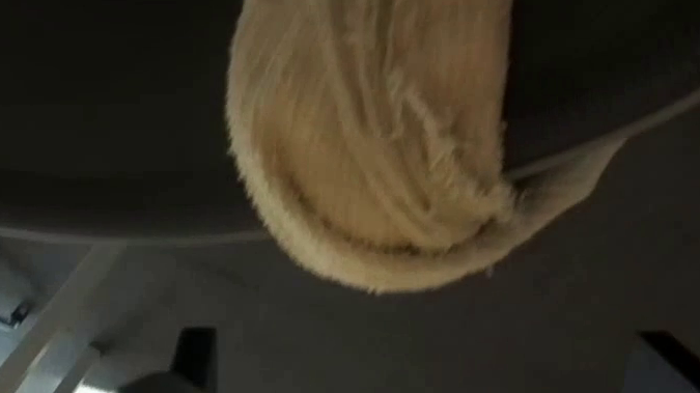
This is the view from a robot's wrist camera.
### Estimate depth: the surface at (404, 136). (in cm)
I'd say 24.4 centimetres.

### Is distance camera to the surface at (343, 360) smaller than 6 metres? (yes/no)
Yes.

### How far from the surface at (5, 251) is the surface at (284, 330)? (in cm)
approx 111.1 centimetres

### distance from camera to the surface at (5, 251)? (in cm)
It's 270.9 centimetres away.

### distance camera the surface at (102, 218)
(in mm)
349 millimetres from the camera.

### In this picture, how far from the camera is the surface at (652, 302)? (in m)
1.918 metres or so.

